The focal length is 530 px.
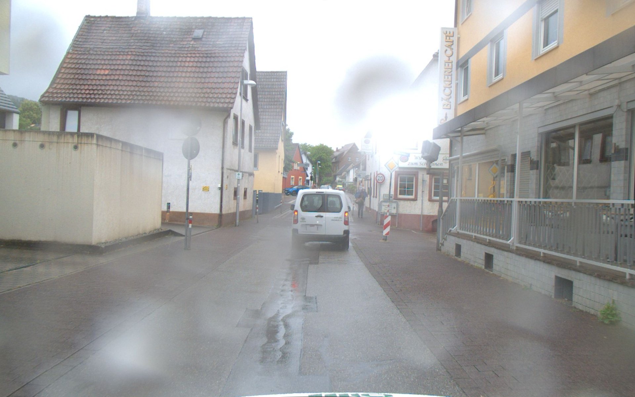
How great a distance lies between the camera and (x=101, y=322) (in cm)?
616

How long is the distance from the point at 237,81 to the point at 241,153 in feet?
10.3

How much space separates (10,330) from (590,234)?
7.39 meters

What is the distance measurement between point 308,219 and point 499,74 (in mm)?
7037

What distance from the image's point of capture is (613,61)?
266 inches

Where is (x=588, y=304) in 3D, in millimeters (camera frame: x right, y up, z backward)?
(3678, -1443, -7390)

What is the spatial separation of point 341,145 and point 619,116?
41.8 feet

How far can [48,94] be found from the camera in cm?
2450

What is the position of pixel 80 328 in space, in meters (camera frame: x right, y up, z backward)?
(-2.66, -1.39, -5.87)

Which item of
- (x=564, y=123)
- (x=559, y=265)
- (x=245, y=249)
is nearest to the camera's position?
(x=559, y=265)

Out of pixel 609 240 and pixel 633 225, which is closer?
pixel 633 225

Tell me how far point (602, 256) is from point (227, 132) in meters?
18.6

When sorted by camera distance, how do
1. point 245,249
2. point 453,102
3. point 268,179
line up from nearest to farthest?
1. point 245,249
2. point 453,102
3. point 268,179

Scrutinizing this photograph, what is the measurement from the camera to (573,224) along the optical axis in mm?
8085

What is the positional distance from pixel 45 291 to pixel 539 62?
1128 centimetres

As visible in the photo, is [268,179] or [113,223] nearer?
[113,223]

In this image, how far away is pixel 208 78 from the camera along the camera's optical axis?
81.5ft

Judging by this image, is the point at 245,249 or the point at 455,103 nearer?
the point at 245,249

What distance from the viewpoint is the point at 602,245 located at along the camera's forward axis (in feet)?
24.0

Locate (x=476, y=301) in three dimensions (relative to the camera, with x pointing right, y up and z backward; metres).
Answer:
(2.28, -1.51, -7.95)

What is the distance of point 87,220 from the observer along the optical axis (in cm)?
1214

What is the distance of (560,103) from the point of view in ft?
37.9

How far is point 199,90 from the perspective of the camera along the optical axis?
24464 millimetres
